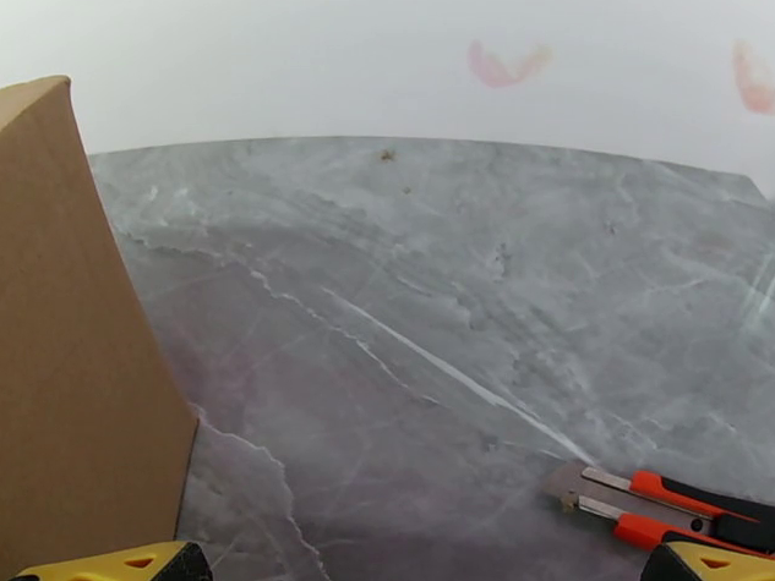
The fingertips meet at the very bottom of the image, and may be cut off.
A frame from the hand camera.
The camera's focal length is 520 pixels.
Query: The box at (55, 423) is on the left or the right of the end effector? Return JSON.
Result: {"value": "left"}
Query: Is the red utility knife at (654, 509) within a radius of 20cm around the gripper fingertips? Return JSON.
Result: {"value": true}
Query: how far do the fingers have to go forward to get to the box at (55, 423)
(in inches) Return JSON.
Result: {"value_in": 1.2}
